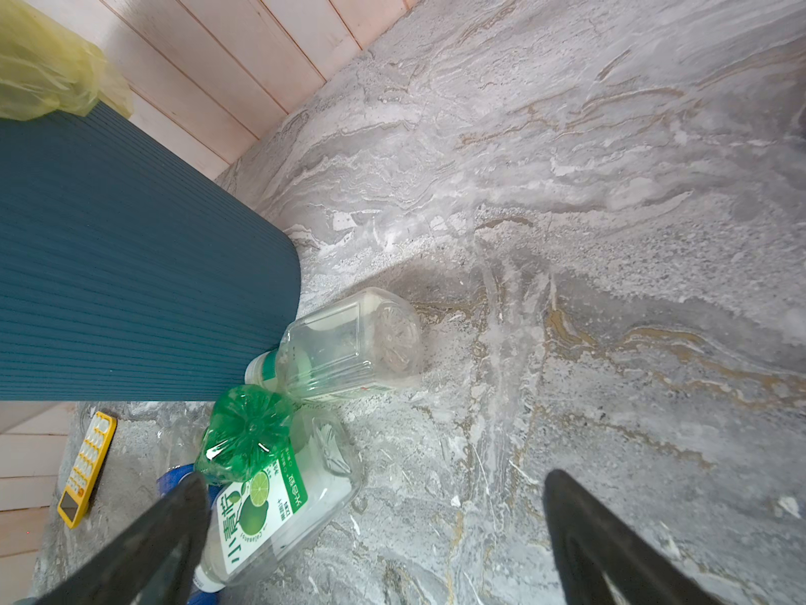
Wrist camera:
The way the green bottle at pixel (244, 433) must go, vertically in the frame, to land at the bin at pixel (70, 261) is up.
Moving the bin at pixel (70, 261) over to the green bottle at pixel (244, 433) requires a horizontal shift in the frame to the right.
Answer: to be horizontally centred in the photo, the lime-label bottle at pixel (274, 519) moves right.
